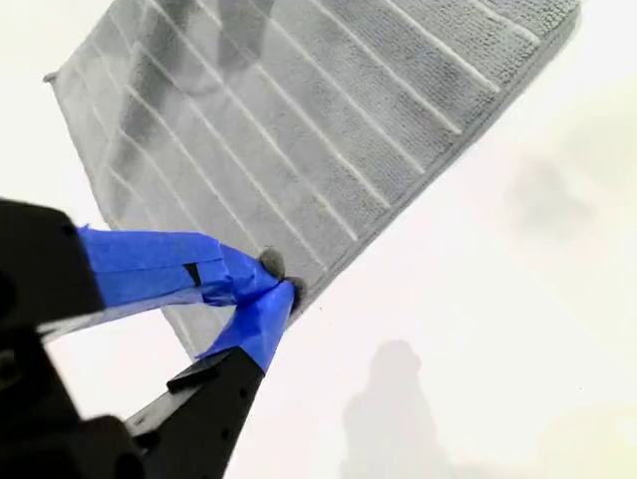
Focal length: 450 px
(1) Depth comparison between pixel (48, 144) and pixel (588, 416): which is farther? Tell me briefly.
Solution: Pixel (48, 144) is further.
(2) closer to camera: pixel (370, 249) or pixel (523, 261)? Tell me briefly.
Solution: Pixel (523, 261).
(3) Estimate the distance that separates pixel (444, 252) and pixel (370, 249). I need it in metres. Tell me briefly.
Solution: My estimate is 0.038 metres.
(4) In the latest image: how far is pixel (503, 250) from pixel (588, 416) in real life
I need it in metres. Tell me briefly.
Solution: approx 0.077 metres
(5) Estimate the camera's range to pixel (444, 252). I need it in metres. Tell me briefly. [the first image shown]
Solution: I'd estimate 0.219 metres.
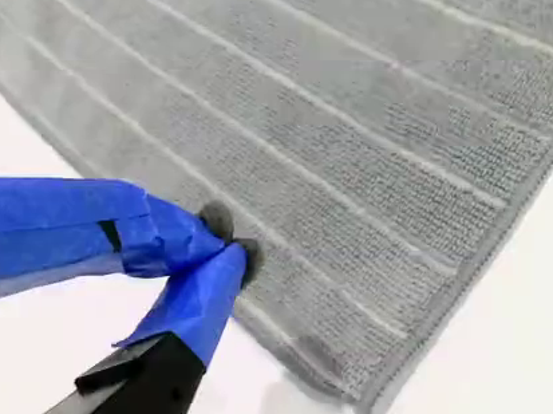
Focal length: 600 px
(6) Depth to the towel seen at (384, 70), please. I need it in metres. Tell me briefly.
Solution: That's 0.212 metres.
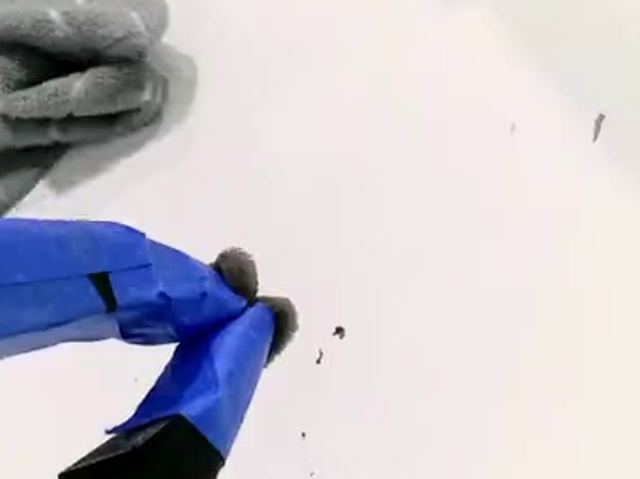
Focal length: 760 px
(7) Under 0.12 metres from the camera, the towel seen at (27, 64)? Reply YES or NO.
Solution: NO
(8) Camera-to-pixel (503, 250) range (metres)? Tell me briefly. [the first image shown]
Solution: Roughly 0.207 metres.
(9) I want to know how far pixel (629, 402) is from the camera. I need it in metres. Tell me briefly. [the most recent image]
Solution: Maybe 0.159 metres.
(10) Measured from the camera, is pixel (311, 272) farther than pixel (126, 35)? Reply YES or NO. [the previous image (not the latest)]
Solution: NO
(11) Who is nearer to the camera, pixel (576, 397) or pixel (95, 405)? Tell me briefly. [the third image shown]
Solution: That's pixel (576, 397).
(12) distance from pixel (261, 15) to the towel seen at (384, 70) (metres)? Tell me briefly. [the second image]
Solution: Estimated: 0.061 metres.
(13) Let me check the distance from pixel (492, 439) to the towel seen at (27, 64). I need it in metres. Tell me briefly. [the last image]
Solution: 0.197 metres
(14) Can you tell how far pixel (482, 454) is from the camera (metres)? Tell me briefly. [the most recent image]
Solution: Close to 0.168 metres.
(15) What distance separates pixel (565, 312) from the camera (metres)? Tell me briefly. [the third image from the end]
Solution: Close to 0.195 metres.
